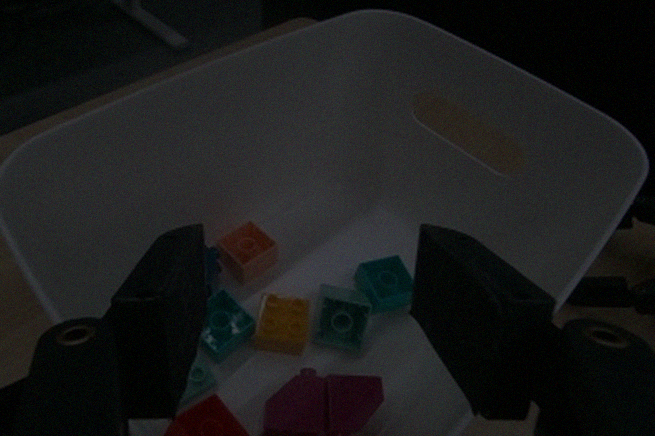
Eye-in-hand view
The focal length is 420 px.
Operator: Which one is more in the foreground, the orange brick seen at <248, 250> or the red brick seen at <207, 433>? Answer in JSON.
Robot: {"estimate": "red brick"}
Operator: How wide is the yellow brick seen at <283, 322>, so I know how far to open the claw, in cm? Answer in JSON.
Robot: {"estimate_cm": 3.1}
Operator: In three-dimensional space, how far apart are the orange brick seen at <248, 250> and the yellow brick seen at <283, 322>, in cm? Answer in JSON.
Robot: {"estimate_cm": 6.1}
